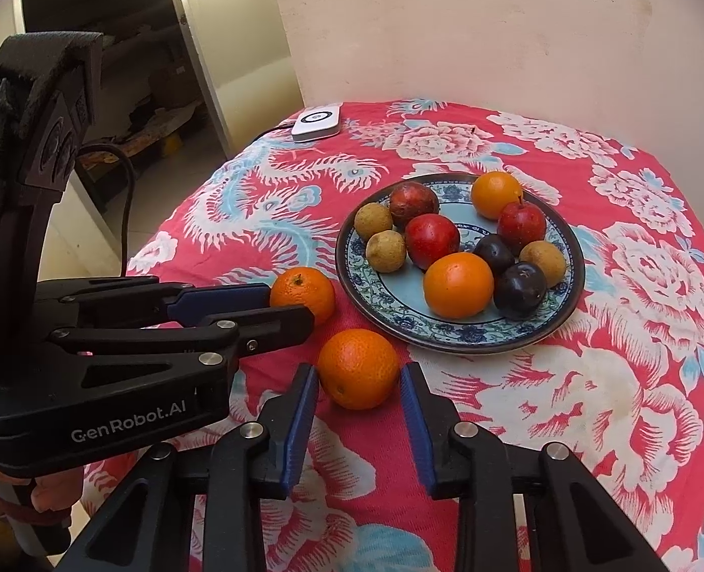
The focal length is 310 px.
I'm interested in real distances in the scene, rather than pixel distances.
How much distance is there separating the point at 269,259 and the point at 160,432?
0.16 metres

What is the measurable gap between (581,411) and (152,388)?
0.16 meters

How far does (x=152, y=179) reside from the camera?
2086 millimetres

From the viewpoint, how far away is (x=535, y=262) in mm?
137

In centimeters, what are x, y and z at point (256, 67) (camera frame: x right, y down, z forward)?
(-50.7, -115.1, 128.4)

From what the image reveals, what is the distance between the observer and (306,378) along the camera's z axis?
0.10 metres

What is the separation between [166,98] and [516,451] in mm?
3540

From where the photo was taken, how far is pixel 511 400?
0.390 feet

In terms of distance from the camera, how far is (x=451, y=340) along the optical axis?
0.444 feet

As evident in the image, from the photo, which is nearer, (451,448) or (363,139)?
(451,448)

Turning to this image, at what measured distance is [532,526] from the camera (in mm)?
50

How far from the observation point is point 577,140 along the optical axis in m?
0.28

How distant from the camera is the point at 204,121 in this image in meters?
2.49

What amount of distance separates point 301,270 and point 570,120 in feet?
1.35

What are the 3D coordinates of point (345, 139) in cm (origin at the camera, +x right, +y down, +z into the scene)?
(-0.9, -16.8, 32.9)

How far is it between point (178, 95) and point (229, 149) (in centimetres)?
180.1

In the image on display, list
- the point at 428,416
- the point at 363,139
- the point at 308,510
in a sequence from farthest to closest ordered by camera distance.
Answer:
1. the point at 363,139
2. the point at 308,510
3. the point at 428,416

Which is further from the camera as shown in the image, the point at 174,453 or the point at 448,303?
the point at 448,303

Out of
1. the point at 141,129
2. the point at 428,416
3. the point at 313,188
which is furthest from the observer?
the point at 141,129

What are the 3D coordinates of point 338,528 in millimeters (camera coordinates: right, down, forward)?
(-6, 97, 96)

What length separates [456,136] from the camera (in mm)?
298

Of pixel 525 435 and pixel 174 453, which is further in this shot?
pixel 525 435

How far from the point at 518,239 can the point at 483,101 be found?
1.006 feet
